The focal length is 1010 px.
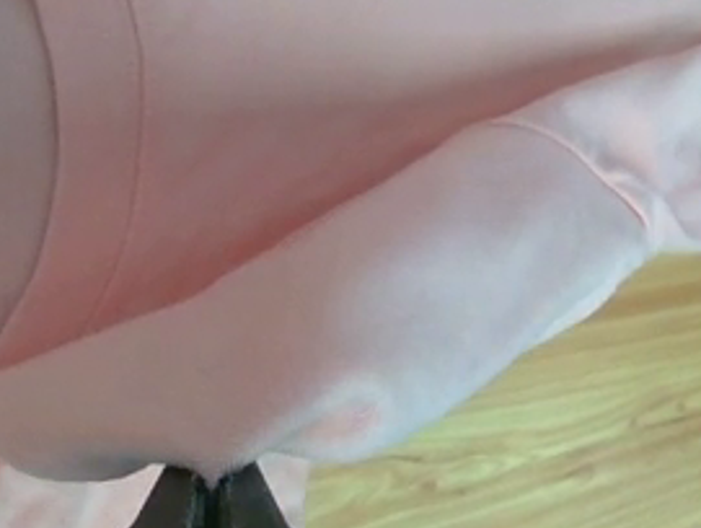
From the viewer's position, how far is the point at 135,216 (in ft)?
0.797

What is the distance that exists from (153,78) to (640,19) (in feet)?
0.494

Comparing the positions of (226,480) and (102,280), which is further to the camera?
(102,280)

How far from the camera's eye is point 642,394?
15.07 inches

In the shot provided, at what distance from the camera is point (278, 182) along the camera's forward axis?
0.262 m

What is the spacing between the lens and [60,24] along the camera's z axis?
21.6 cm

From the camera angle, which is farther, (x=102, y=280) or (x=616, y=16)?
(x=616, y=16)

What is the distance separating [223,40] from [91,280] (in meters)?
0.066

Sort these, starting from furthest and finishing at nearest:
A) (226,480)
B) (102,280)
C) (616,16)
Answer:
(616,16), (102,280), (226,480)

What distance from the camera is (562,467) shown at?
0.375m

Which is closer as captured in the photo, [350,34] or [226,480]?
[226,480]

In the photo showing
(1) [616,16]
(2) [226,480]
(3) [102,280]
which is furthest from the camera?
(1) [616,16]

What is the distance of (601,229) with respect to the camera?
307mm

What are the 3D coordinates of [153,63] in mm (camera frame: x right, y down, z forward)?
(-45, -46, 231)

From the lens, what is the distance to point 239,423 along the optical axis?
0.469 feet

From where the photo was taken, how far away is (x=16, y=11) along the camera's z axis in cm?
21.0

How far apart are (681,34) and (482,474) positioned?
0.154 meters

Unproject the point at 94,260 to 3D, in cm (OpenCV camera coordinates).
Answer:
(-6.3, -0.1, 24.1)

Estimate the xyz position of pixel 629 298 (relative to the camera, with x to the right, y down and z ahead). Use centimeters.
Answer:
(9.3, 1.2, 35.5)

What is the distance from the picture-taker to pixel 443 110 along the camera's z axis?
28.2cm

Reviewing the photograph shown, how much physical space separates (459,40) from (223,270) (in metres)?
0.087

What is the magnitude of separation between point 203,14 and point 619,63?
0.135 metres
